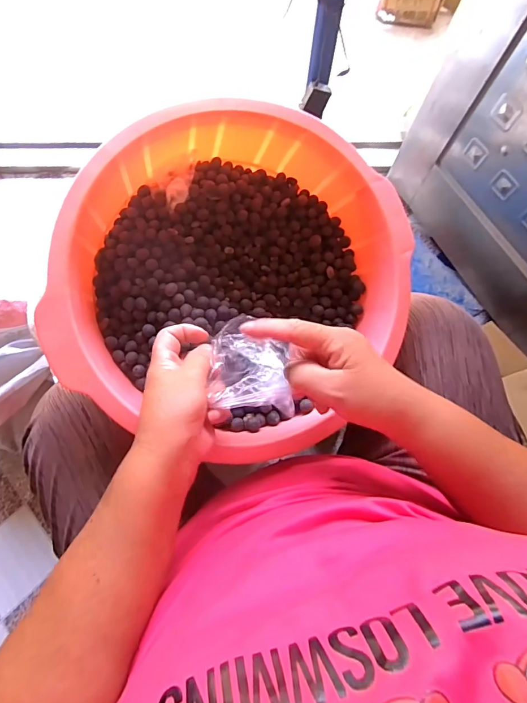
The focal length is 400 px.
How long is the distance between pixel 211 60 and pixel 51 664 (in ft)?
4.65

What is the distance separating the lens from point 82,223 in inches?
14.31

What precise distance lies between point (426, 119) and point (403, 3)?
3.844 feet

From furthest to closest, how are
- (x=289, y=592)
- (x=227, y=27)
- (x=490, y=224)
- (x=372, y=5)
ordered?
1. (x=372, y=5)
2. (x=227, y=27)
3. (x=490, y=224)
4. (x=289, y=592)

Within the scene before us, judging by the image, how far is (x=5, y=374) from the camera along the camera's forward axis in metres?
0.67

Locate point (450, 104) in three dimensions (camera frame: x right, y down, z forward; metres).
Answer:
(0.372, -0.502, 0.798)

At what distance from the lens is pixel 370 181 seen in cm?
42.4

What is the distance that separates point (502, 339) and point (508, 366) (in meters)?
0.05

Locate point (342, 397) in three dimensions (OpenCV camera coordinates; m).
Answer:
(0.059, 0.032, 0.319)

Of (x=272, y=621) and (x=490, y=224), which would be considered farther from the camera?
(x=490, y=224)

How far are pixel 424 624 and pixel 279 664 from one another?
0.07m

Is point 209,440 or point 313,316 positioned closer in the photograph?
point 209,440

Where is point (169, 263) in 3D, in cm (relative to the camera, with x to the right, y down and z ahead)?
(-11.0, -10.3, 44.3)

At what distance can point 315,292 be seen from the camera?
19.45 inches

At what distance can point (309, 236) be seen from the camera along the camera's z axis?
493 mm

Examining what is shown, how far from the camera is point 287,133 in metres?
0.41

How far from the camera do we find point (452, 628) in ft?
0.62

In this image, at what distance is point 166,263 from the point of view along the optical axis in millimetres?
442

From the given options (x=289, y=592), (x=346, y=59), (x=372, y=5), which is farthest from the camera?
(x=346, y=59)

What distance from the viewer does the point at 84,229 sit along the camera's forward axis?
37.2cm

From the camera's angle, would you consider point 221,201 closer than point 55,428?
No

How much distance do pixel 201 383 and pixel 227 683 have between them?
0.19 m

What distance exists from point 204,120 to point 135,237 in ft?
0.48
